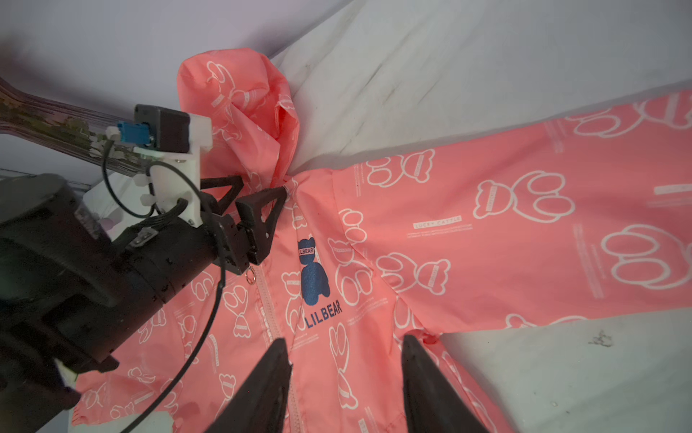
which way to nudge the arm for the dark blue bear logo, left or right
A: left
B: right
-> A
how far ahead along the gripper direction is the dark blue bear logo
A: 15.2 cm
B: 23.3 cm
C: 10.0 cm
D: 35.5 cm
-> A
